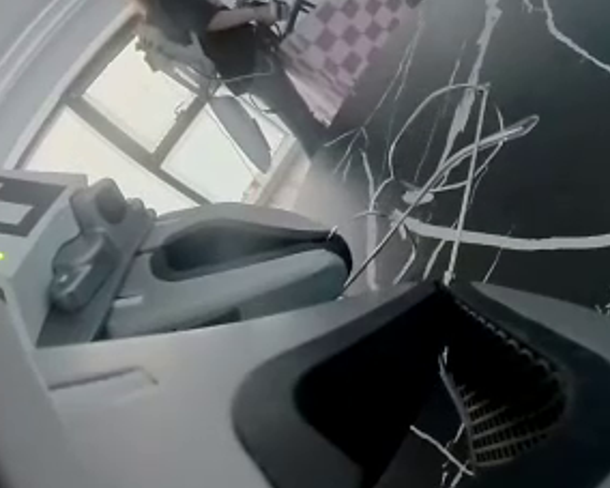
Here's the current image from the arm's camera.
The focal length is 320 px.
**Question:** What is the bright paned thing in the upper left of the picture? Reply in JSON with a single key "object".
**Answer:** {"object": "window"}

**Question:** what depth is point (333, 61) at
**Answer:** About 1154 millimeters.

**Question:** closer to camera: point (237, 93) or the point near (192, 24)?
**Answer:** The point near (192, 24).

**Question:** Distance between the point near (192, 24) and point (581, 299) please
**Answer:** About 1516 millimeters.

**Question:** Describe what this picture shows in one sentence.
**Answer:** A tilted view from a wrist or gripper camera shows grey and black plastic device parts in the foreground, with a bright window, a pink checkered surface and a dark surface with white vein-like lines behind them.

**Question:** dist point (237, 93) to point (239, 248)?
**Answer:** About 1457 millimeters.

